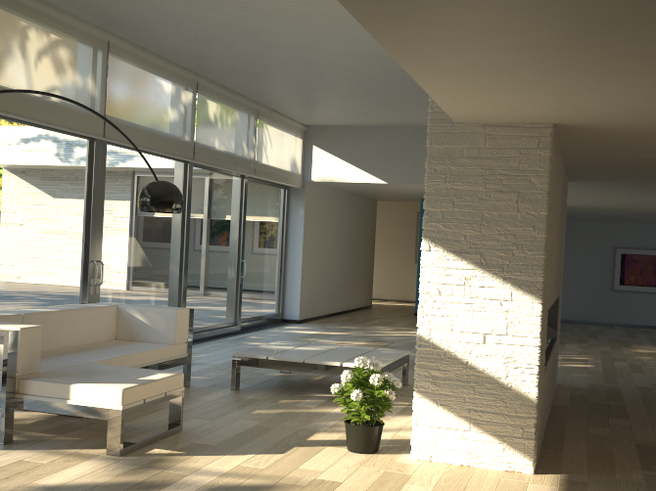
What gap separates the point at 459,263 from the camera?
497 cm

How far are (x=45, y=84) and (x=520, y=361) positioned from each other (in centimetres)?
443

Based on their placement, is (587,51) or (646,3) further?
(587,51)

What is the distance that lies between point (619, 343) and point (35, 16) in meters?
9.51

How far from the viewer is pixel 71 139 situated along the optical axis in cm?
750

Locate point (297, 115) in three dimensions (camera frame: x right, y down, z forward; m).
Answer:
(-0.44, -1.85, 12.39)

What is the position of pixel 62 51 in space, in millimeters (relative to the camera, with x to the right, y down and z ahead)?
(-2210, -1615, 7188)

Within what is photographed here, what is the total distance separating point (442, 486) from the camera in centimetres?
448

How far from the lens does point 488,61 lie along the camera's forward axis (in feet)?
11.0

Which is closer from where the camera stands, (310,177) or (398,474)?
(398,474)

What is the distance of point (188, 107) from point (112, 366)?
4576 millimetres

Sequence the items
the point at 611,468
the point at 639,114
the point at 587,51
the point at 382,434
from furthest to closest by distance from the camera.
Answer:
the point at 382,434 > the point at 611,468 > the point at 639,114 > the point at 587,51

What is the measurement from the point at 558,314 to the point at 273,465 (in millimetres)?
4042

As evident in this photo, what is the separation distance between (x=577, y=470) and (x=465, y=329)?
104cm

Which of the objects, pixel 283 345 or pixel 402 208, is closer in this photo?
pixel 283 345

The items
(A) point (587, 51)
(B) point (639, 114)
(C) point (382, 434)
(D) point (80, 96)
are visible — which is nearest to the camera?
(A) point (587, 51)

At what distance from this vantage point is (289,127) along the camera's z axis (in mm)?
12676

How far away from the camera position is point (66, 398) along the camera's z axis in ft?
15.8

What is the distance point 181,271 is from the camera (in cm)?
963

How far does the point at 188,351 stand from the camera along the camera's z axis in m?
7.06

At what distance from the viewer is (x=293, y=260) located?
43.9 ft

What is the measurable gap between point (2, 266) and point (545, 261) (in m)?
4.15

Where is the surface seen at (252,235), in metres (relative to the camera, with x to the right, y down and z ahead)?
(-1.06, -0.14, 12.14)
